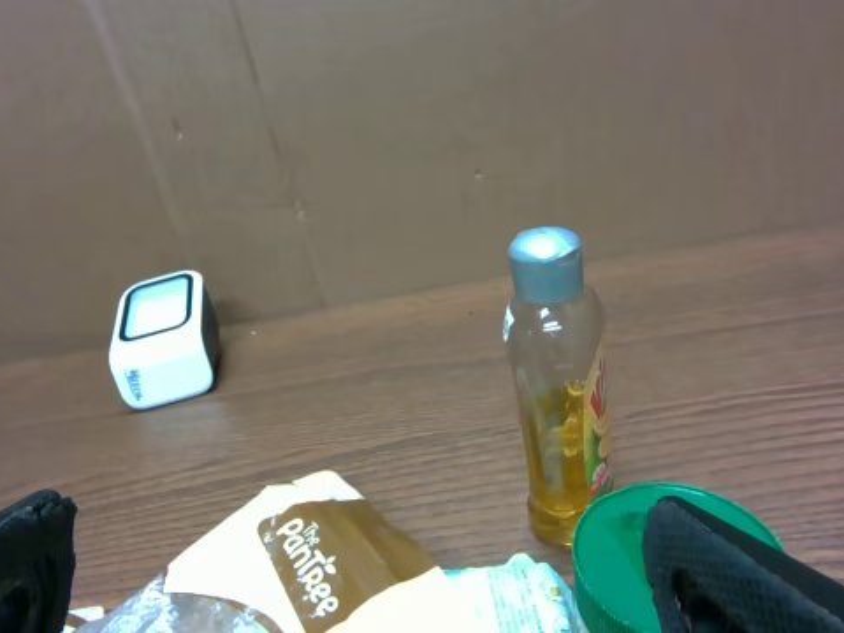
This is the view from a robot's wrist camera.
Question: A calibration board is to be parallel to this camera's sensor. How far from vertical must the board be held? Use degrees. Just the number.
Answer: 26

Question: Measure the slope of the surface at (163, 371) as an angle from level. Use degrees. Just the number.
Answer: 88

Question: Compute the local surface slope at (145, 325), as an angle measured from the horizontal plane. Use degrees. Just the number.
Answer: 19

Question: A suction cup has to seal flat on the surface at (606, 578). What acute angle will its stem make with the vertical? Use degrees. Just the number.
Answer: 3

